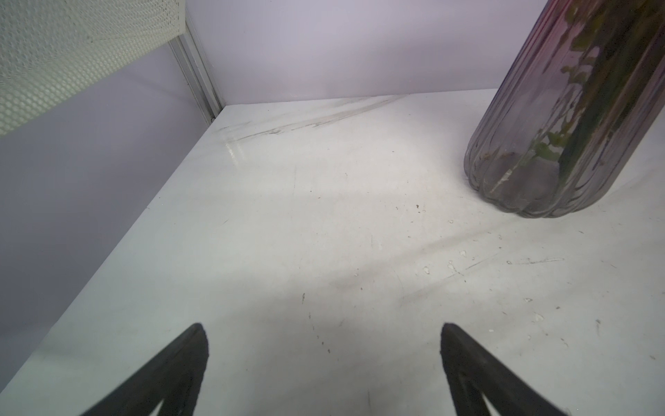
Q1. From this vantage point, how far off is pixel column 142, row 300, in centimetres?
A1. Maybe 19.5 cm.

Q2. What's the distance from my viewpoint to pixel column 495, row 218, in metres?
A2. Depth: 0.201 m.

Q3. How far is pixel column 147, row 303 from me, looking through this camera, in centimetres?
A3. 19.2 cm or so.

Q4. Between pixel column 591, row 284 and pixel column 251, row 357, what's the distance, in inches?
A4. Straight line: 9.3 in.

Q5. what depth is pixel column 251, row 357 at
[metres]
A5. It's roughly 0.157 m from the lens.

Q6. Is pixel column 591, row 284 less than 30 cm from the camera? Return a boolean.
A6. True

